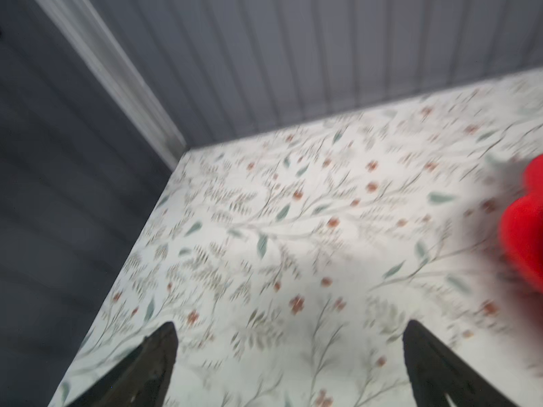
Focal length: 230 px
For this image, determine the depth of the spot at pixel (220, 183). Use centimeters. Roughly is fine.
43cm
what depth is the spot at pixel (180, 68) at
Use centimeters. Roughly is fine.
46cm
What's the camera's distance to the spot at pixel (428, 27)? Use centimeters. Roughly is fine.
35cm
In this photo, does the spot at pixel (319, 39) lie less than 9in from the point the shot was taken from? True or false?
false
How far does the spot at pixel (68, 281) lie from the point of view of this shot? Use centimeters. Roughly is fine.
36cm
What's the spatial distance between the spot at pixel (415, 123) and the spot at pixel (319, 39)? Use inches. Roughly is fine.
8in
